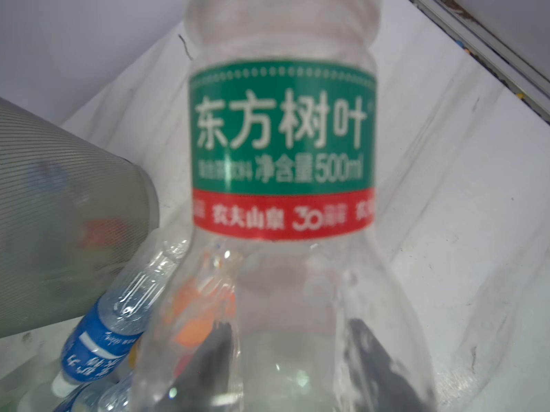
How far is the point at (79, 270) away from the point at (117, 356) (inches)? Tell me briefly. Answer: 3.8 inches
From this vantage point, how far off is the point at (519, 216) (inches)? Tell me briefly. Answer: It's 7.8 inches away.
What's the camera's distance to the point at (79, 270) (inches)? Tell me briefly. Answer: Maybe 10.3 inches.
What's the distance to the point at (514, 307) from the camera position (inches)? Tell me briefly. Answer: 7.5 inches.
